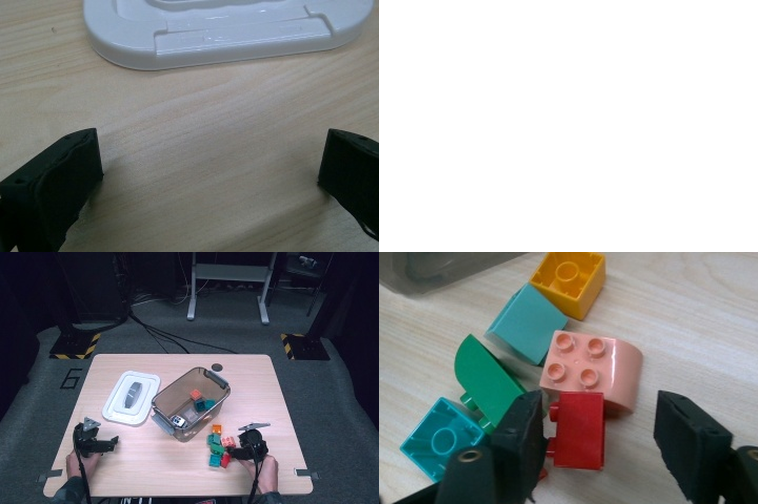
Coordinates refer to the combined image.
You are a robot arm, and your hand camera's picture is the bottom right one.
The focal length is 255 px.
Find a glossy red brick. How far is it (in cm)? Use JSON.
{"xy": [580, 430], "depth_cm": 9.3}
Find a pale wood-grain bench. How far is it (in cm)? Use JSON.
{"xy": [742, 340], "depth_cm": 13.8}
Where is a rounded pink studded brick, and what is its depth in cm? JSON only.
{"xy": [591, 373], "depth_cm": 12.1}
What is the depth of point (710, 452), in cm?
6.9
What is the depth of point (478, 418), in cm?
13.4
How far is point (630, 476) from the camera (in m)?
0.127
